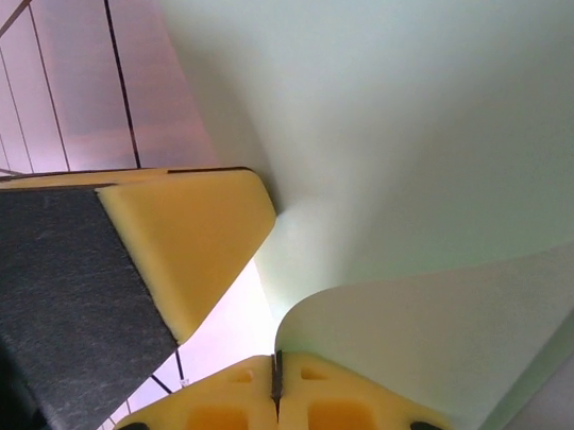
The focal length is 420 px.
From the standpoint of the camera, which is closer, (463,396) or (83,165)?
(463,396)

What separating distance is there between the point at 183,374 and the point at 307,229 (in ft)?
0.400

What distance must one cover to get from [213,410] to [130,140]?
0.123 meters

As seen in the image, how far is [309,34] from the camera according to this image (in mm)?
86

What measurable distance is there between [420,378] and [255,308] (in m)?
0.055

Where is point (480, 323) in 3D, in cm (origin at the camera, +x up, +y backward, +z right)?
(-1.9, -7.4, 3.4)

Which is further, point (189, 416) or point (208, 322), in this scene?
point (208, 322)

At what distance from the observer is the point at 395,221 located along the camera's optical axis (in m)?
0.082

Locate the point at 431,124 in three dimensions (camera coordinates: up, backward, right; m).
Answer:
(0.015, -0.072, 0.024)

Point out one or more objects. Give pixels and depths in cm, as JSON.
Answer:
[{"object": "paper", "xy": [407, 103], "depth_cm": 7.4}]

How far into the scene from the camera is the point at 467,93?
6.6cm

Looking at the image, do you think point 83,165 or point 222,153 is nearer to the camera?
point 222,153

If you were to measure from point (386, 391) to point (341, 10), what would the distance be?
6.9 centimetres

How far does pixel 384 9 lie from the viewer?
0.073 meters

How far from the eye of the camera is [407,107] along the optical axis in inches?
2.93

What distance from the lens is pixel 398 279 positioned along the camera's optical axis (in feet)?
0.280

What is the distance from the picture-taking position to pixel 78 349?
0.081 metres

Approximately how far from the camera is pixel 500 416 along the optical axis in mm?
76
